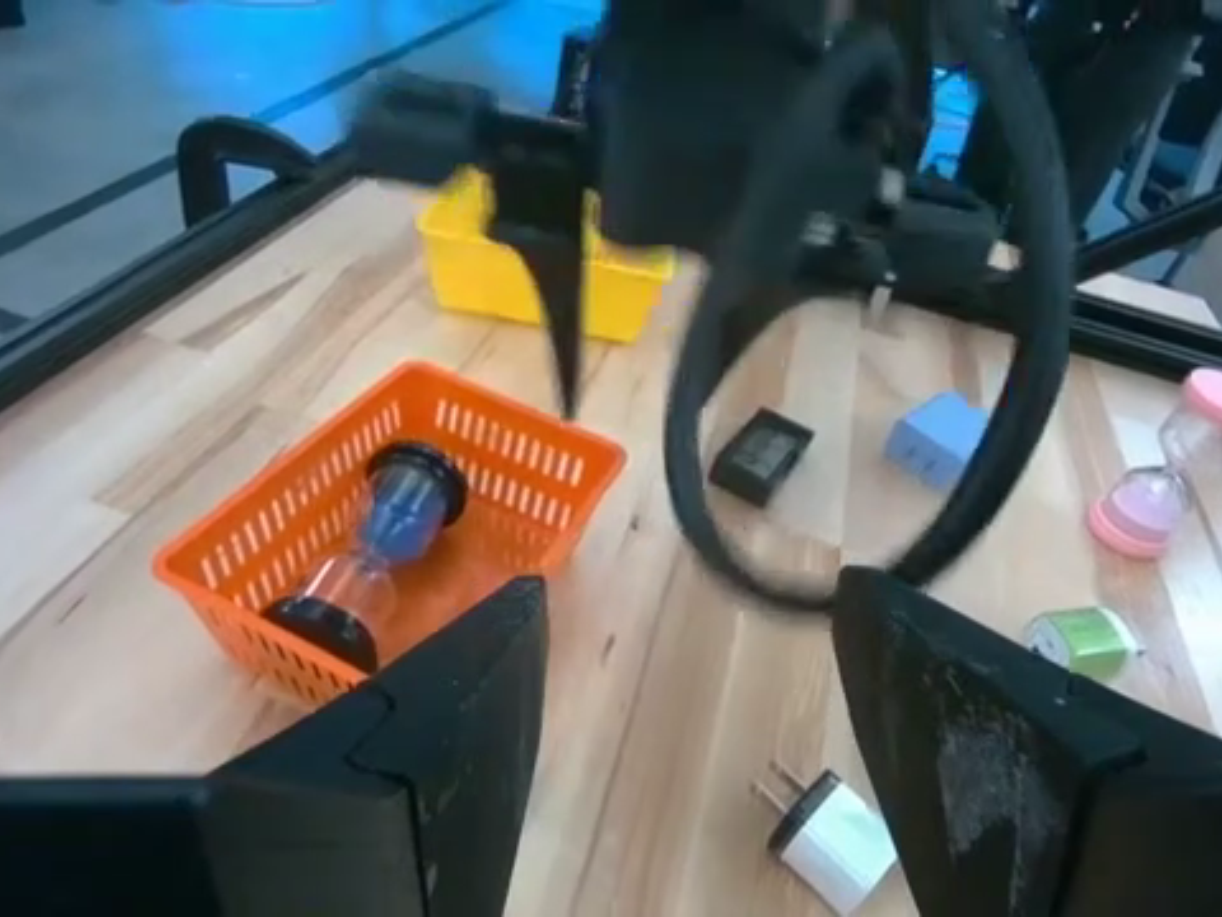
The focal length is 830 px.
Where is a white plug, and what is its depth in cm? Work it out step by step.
Position in the image: (828, 841)
Opposite edges: (788, 864), (853, 795)
Size in pixels = √((853 - 788)² + (864 - 795)²) = 95 px
Real size ≈ 3.2 cm
Depth = focal length · real size / size in pixels = 830 · 3.2 / 95 = 28.0 cm
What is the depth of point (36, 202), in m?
2.093
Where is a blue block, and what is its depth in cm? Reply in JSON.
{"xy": [935, 436], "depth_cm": 46.0}
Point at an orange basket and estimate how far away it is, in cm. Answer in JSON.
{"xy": [538, 467], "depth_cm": 37.2}
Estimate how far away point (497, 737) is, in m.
0.077
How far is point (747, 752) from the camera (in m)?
0.320
